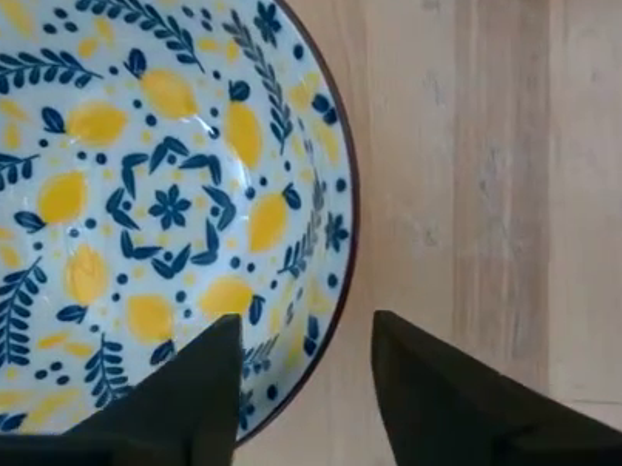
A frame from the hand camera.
Say which is nearer to the lens: the spot at pixel x=278, y=454 or the spot at pixel x=300, y=156.
spot at pixel x=300, y=156

What's the depth to the spot at pixel x=10, y=45? Give it in centimetres. A rough figure will do.
11

Need to know if the spot at pixel x=294, y=372 is further from the camera than the spot at pixel x=452, y=246. (yes/no)
No

What's the distance from my viewpoint to the spot at pixel x=323, y=19? Give it in centimetres. A rough figure will do.
15

